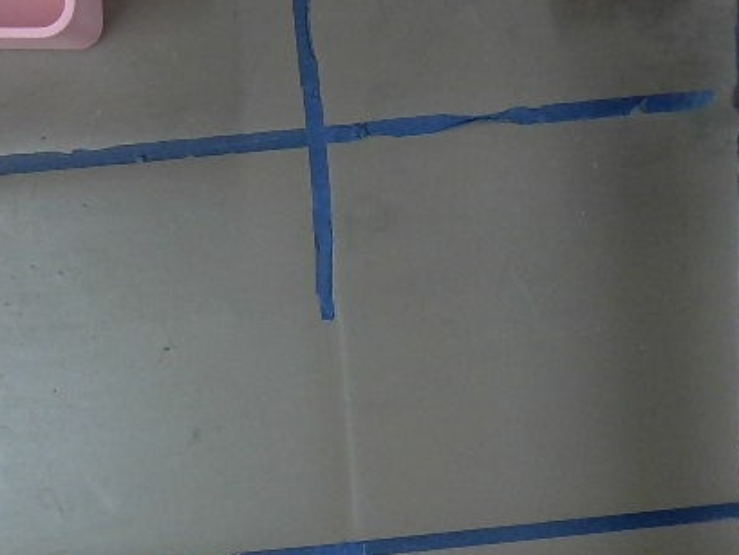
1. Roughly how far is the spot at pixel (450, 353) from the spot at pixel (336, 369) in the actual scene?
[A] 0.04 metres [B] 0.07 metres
B
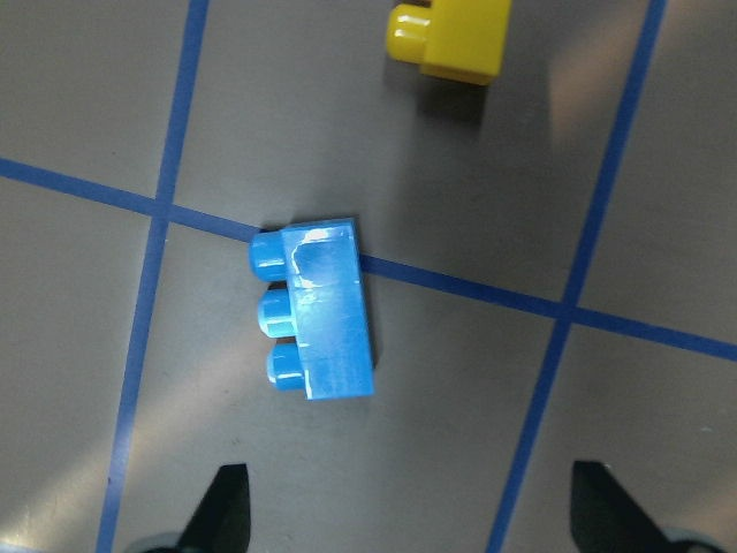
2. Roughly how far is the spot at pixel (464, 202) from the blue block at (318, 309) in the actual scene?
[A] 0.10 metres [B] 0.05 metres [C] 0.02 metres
A
